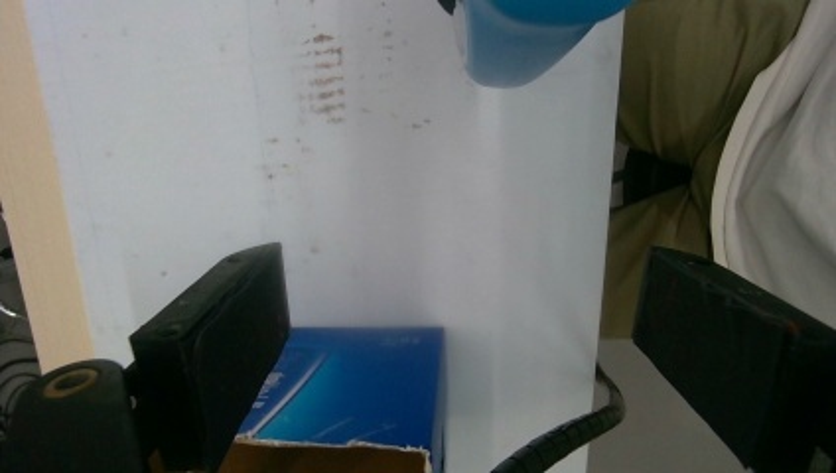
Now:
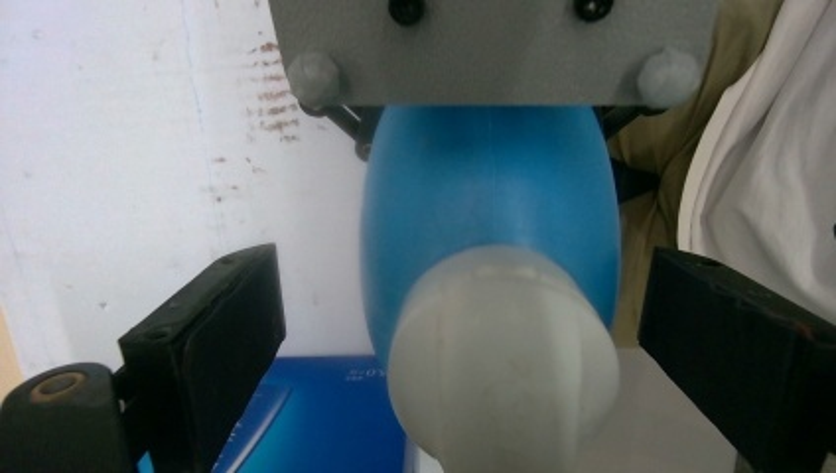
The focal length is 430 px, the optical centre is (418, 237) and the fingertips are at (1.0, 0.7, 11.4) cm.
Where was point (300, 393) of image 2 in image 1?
[336, 355]
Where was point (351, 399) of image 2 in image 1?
[384, 360]
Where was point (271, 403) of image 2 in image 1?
[309, 361]
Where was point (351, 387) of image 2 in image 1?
[385, 352]
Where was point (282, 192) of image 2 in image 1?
[328, 170]
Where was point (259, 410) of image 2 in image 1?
[298, 367]
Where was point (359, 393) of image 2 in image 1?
[392, 358]
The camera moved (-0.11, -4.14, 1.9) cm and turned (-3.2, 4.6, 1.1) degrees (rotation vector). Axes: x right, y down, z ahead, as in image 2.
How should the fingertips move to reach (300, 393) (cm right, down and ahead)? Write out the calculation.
In image 1: (336, 355)
Lens distortion: small
Without the rotation = (336, 355) rotated by (3.2, -4.6, -1.1) degrees = (303, 333)
Shift in y = 333 − 393 = -60 px
Pixels from centre = 333 − 237 = 96 px
Depth = (focal length × move down − pixels from centre × move ahead) ÷ shift = (430 × (-4.14) − 96 × 1.9) ÷ (-60) = (-1780.2 − 182.4) ÷ (-60) = -1962.6 ÷ (-60) = 32.7 cm
Right of the camera = (x − centre x) × depth ÷ focal length = (300 − 418) × 32.7 ÷ 430 = -9.0 cm
Down from the camera = (y − centre y) × depth ÷ focal length = (393 − 237) × 32.7 ÷ 430 = 11.9 cm
From the fingertips = (right, down, depth) − fingertips = (-9.0, 11.9, 32.7) − (1.0, 0.7, 11.4) = (-10.0, 11.2, 21.3) cm
Would closing now pinch that exact spot? no
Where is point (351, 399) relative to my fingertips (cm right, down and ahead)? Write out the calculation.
In image 1: (384, 360)
Lens distortion: small
Without the rotation = (384, 360) rotated by (3.2, -4.6, -1.1) degrees = (352, 336)
Shift in y = 336 − 399 = -63 px
Pixels from centre = 336 − 237 = 99 px
Depth = (focal length × move down − pixels from centre × move ahead) ÷ shift = (430 × (-4.14) − 99 × 1.9) ÷ (-63) = (-1780.2 − 188.1) ÷ (-63) = -1968.3 ÷ (-63) = 31.2 cm
Right of the camera = (x − centre x) × depth ÷ focal length = (351 − 418) × 31.2 ÷ 430 = -4.9 cm
Down from the camera = (y − centre y) × depth ÷ focal length = (399 − 237) × 31.2 ÷ 430 = 11.8 cm
From the fingertips = (right, down, depth) − fingertips = (-4.9, 11.8, 31.2) − (1.0, 0.7, 11.4) = (-5.9, 11.1, 19.8) cm
Would closing now pinch that exact spot? no
